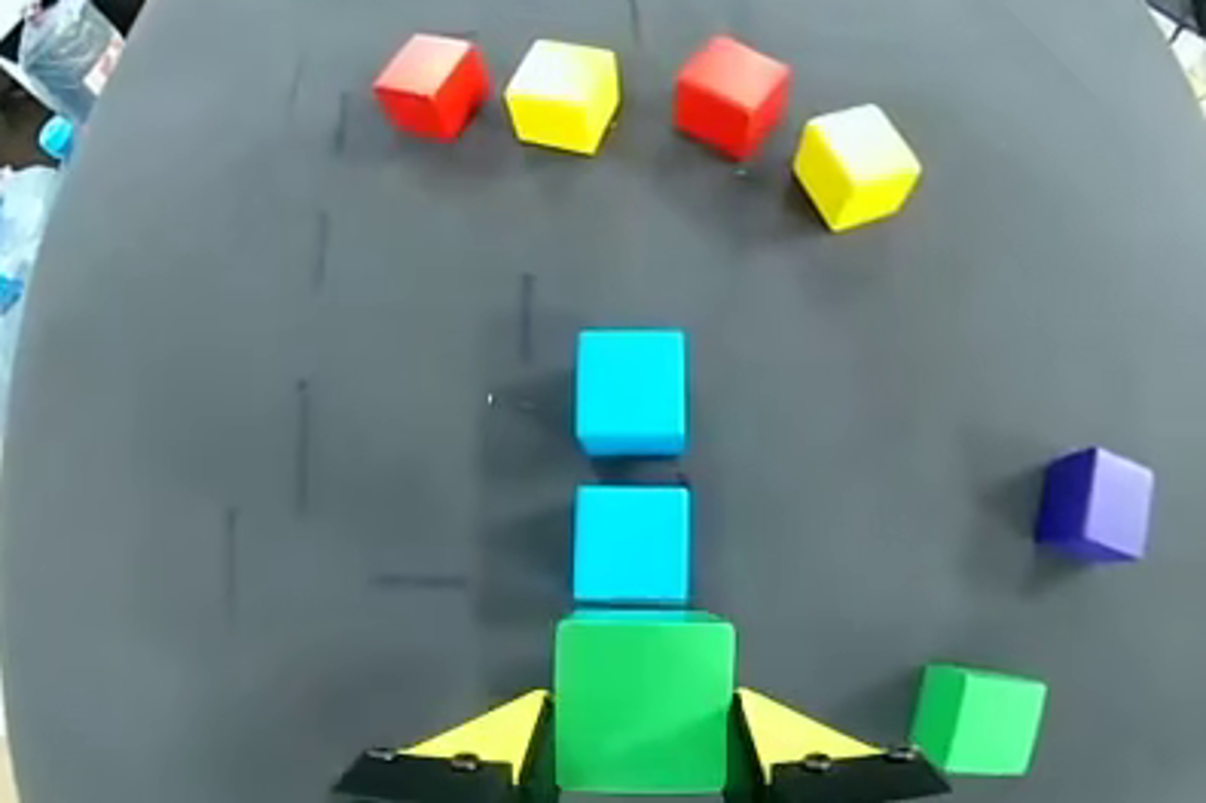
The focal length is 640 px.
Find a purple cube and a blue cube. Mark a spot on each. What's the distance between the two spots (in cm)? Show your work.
Purple cube: at (1094, 505), depth ≈ 16.6 cm
Blue cube: at (633, 532), depth ≈ 16.9 cm
Difference in the image plane ≈ 14.5 cm
Depth difference = 16.9 − 16.6 = 0.3 cm
Total distance = √(difference in the image plane² + depth difference²) = √(14.5² + 0.3²) = 14.5 cm
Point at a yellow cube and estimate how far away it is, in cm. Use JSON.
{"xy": [560, 93], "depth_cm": 19.4}
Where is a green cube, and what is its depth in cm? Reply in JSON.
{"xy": [642, 673], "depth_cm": 10.6}
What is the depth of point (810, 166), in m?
0.204
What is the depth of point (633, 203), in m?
0.219
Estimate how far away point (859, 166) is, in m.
0.185
